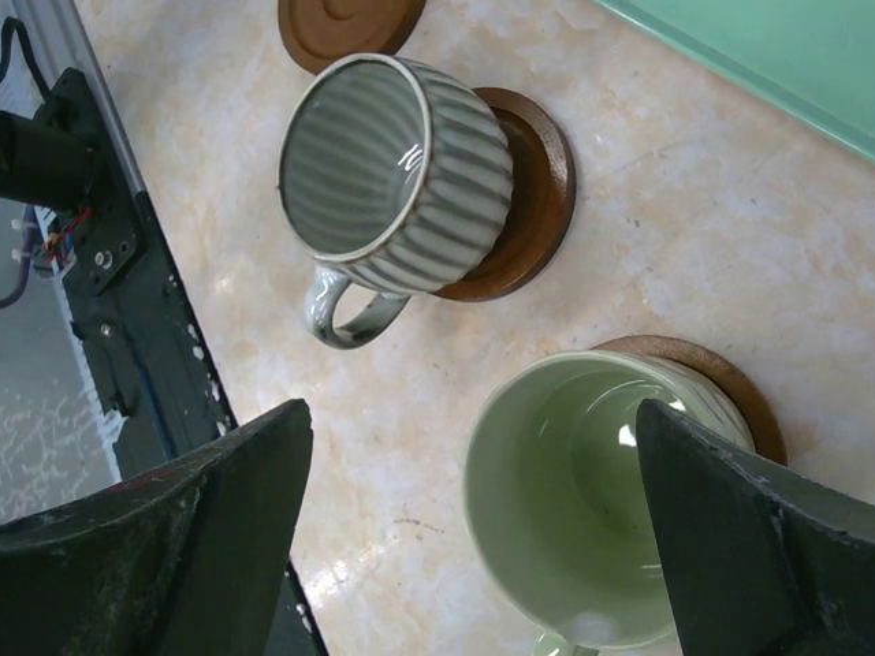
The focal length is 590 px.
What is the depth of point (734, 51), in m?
0.251
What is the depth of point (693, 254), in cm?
25.8
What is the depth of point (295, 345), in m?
0.366
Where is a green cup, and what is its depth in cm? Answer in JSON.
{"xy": [555, 499], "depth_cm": 23.6}
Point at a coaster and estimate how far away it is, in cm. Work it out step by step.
Position in the image: (535, 228)
Opposite edges: (494, 299), (533, 103)
Size in the image = √((533 - 494)² + (299 - 103)²) = 200 px
Real size ≈ 9.8 cm
Depth = focal length · real size / size in the image = 590 · 9.8 / 200 = 28.9 cm
